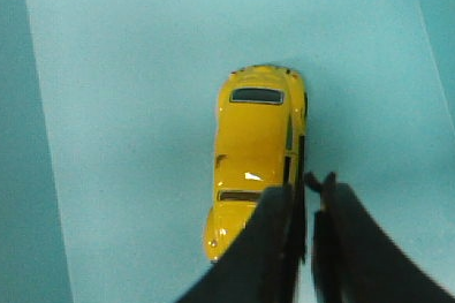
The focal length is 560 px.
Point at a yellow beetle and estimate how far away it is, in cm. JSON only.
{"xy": [262, 99], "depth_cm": 28.1}
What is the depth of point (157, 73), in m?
0.325
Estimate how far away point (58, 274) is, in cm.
29.8
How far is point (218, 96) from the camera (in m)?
0.291
